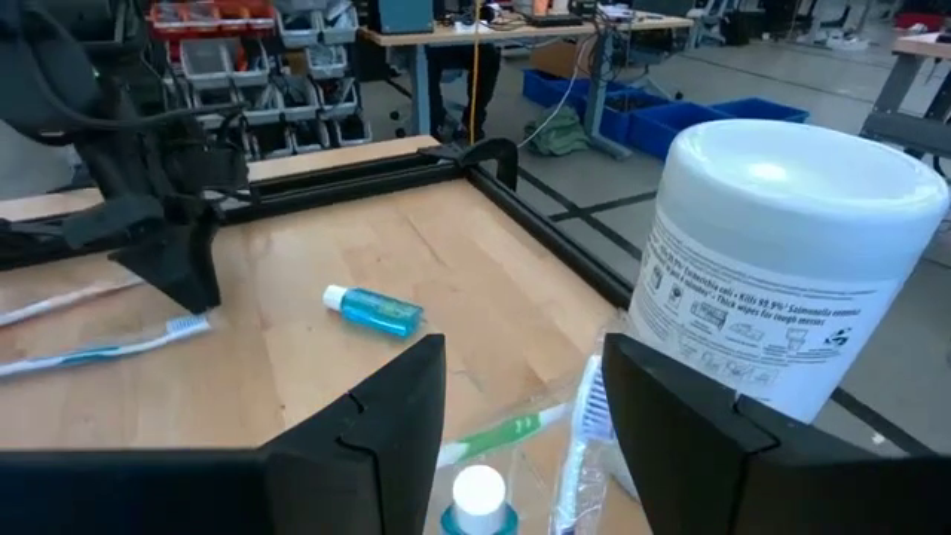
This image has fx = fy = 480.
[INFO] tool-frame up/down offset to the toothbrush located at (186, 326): 13.6 cm down
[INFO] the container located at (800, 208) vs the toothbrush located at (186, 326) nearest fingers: the container
